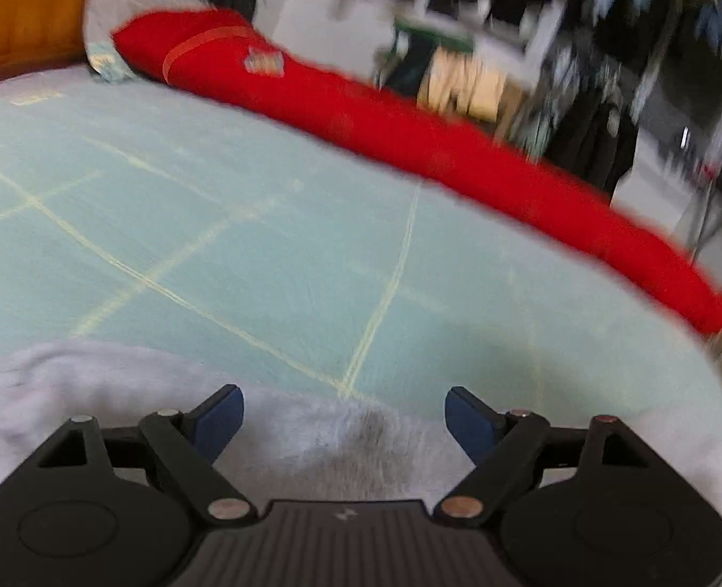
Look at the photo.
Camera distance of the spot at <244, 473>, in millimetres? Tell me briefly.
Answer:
Depth: 161 mm.
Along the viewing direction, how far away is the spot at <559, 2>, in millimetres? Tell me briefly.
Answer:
1760 mm.
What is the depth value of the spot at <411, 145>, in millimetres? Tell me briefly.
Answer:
Estimated at 709 mm.
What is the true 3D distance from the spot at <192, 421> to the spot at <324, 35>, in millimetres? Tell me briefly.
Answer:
The distance is about 2703 mm.
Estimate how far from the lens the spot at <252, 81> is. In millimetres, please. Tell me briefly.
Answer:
716 mm, roughly.
